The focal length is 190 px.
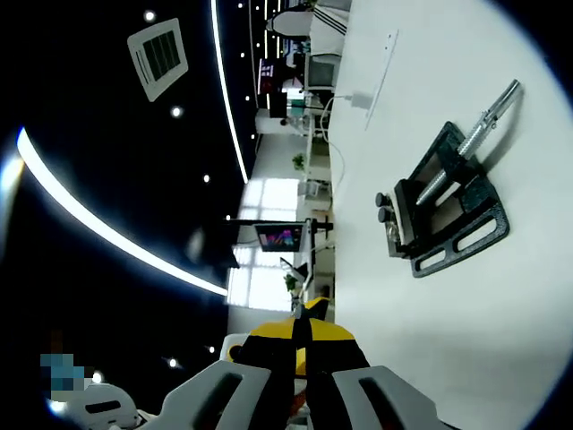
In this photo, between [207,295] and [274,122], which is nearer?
[207,295]

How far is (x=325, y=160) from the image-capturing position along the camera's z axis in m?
3.765

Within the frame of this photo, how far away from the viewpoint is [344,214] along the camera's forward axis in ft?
2.105

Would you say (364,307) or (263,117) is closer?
(364,307)

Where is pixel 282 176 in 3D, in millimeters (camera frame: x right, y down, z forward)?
(-384, -1427, 5079)

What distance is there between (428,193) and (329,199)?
4542mm

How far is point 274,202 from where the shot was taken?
4880mm

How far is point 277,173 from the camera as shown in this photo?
5.104 m

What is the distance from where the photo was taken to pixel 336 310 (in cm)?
62.8

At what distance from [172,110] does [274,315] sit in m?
4.682

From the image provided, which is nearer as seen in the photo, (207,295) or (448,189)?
(448,189)

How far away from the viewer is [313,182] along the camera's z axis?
431.1cm

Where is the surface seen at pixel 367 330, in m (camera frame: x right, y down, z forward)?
(0.149, 0.215, 0.338)

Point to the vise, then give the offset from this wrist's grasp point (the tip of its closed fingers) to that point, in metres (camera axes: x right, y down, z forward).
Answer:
(452, 206), offset (0.137, -0.081, 0.003)

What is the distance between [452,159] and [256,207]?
192.44 inches

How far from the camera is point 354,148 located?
0.531 meters

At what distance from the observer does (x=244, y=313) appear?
4.148 metres

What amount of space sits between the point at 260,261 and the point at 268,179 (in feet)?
7.202
